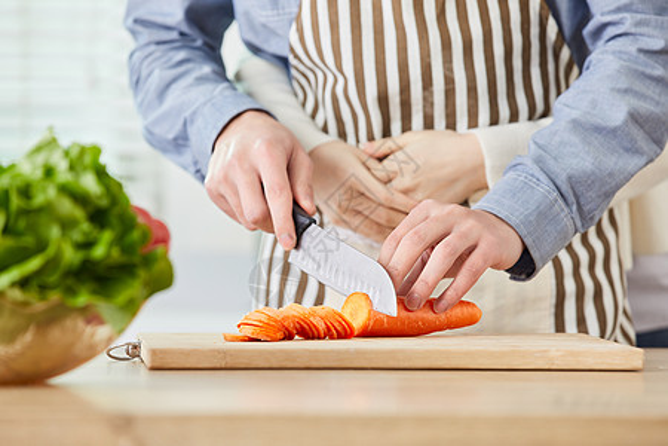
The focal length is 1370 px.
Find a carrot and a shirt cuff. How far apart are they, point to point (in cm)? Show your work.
Carrot: at (351, 320), depth ~ 111.1 cm
Shirt cuff: at (530, 219), depth ~ 112.3 cm
Offset in the image plane ~ 16.9 cm
Depth offset = 112.3 - 111.1 = 1.2 cm
Straight-line distance = sqrt(offset in the image plane**2 + depth offset**2) = sqrt(16.9**2 + 1.2**2) = 16.9 cm
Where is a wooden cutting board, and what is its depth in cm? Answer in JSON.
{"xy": [392, 351], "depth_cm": 101.3}
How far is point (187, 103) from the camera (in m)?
1.311
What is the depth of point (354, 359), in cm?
100.7
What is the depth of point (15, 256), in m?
0.810
